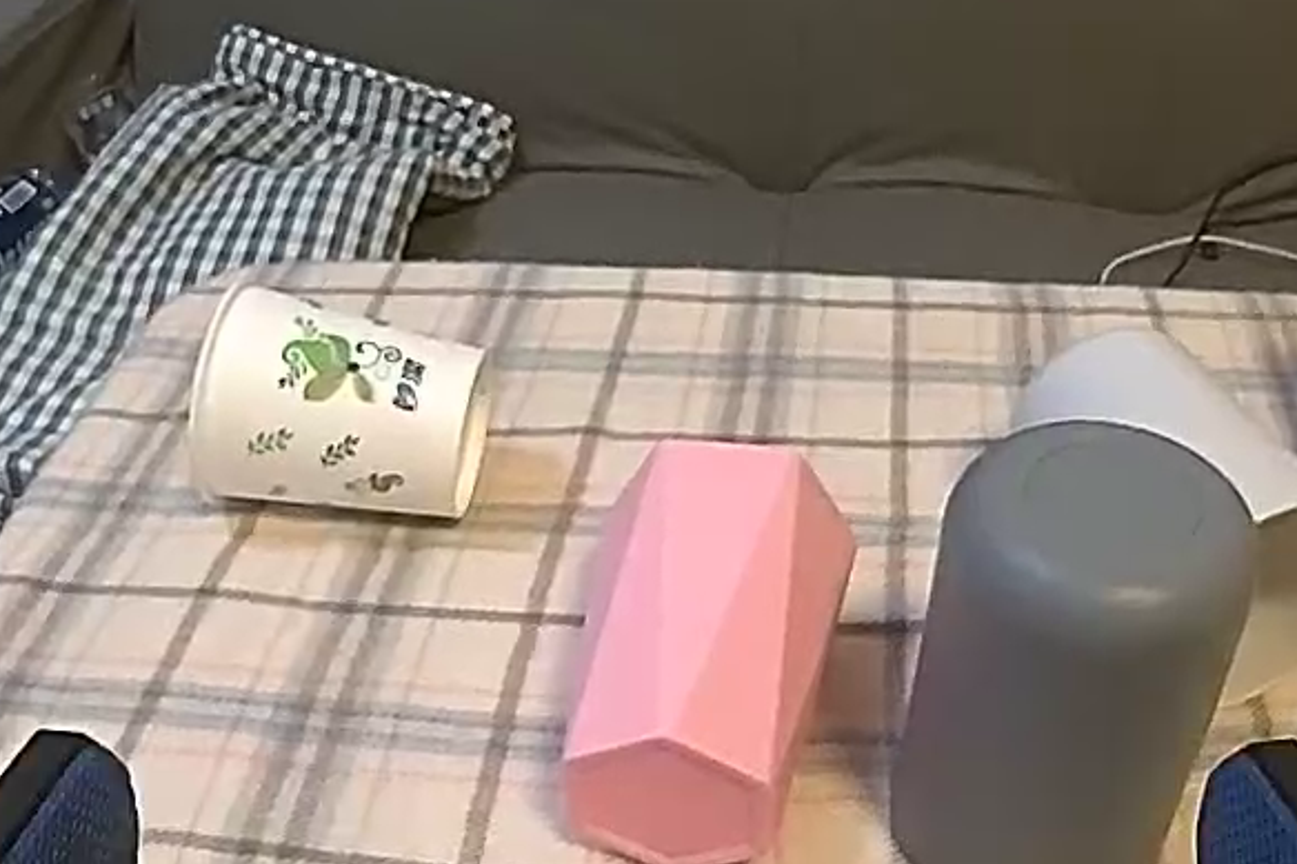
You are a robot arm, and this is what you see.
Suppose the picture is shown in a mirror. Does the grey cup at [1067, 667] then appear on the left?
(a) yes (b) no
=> (a)
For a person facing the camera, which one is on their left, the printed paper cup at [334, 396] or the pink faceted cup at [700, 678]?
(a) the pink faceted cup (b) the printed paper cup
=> (a)
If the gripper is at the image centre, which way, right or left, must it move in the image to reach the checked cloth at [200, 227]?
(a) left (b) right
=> (a)
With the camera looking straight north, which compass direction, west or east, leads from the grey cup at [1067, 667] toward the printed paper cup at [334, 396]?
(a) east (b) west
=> (b)
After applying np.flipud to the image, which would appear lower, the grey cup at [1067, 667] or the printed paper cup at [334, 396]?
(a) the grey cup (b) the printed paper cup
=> (b)
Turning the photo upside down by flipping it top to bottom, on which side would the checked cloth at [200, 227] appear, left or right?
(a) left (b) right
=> (a)
